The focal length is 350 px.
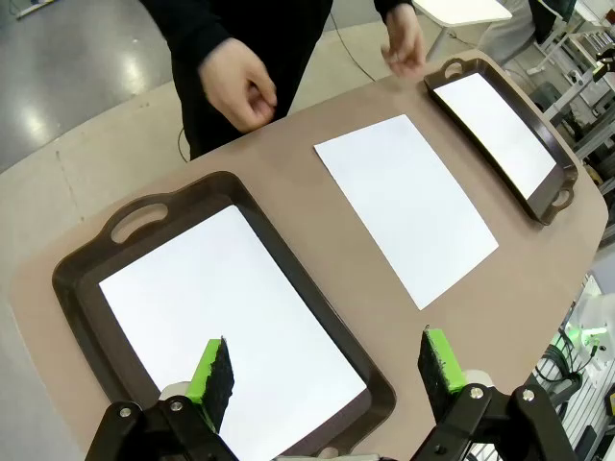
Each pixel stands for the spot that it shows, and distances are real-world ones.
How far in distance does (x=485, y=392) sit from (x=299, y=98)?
6.028 feet

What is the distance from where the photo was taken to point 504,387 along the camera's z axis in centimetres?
44.9

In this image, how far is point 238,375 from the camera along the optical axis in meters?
0.39

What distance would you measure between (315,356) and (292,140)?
0.32 m

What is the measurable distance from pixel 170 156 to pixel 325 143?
3.832ft

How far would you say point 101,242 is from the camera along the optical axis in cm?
39.1

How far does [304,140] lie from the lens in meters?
0.54

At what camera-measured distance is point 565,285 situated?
0.55 meters

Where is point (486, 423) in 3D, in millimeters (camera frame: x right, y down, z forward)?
(55, 57, 84)

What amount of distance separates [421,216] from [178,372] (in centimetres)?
41.7

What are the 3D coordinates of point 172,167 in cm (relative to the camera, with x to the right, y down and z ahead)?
(-60.1, -29.8, 146.4)

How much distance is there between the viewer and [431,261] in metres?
0.50

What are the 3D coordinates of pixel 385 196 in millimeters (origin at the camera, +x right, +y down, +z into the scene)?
(124, -58, 528)

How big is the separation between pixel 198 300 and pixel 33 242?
1.31 meters

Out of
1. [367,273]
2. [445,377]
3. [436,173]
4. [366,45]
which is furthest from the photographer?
[366,45]

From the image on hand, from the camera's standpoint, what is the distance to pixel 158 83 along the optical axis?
5.358ft

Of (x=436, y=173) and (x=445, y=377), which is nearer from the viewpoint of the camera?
(x=445, y=377)

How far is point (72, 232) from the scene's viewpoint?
0.41 m

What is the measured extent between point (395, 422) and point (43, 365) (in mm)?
470

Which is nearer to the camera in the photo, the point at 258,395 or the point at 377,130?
the point at 258,395

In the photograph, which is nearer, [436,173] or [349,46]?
[436,173]

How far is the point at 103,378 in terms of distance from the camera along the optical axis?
1.099ft

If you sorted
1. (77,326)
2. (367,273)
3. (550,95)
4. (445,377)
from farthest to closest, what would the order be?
1. (550,95)
2. (367,273)
3. (77,326)
4. (445,377)
